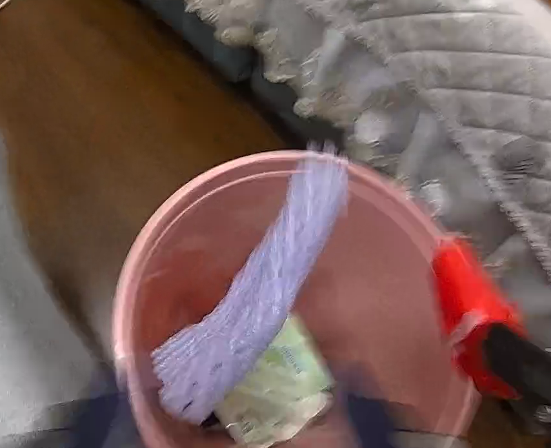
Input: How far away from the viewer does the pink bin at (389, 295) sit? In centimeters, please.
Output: ~33.8 centimeters
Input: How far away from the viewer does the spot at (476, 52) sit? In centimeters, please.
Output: ~29.6 centimeters
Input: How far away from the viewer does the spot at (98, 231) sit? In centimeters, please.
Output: ~50.3 centimeters
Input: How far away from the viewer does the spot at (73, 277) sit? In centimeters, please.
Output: ~46.5 centimeters
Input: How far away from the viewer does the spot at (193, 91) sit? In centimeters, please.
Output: ~65.8 centimeters
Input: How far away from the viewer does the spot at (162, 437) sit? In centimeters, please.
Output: ~18.4 centimeters
